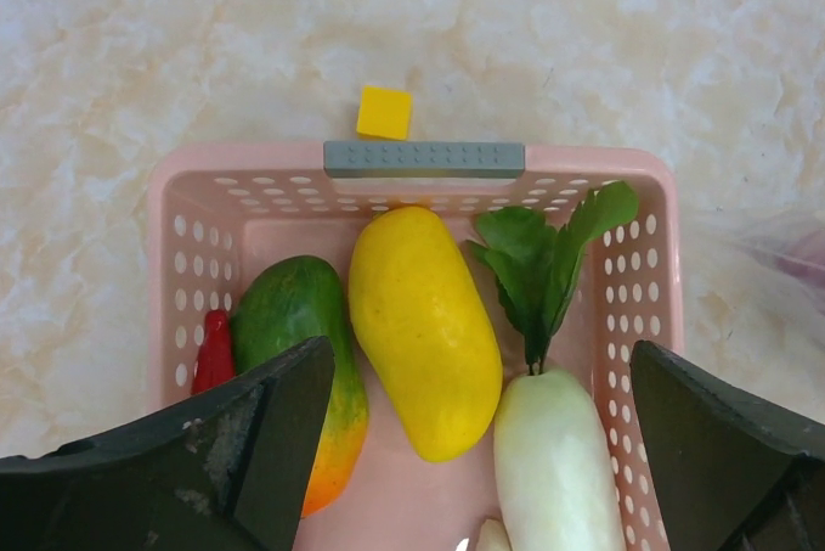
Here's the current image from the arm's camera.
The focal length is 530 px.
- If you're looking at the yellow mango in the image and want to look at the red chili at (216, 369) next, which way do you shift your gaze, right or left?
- Left
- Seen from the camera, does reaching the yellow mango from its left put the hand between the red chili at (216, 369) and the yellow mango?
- Yes
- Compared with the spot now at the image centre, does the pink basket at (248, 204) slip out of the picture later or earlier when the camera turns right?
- Earlier
